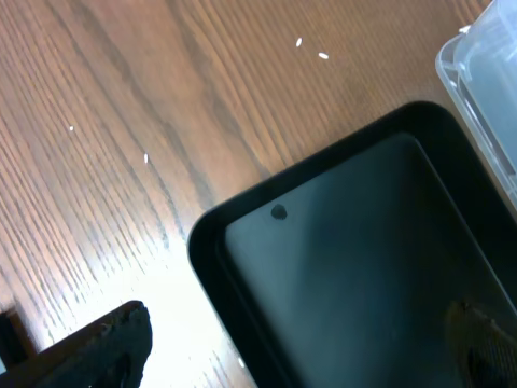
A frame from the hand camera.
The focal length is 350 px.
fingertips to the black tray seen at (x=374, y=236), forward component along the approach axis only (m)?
Around 0.145 meters.
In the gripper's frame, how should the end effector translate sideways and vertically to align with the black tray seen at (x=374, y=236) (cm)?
Right: 5.7 centimeters and down: 6.7 centimeters.
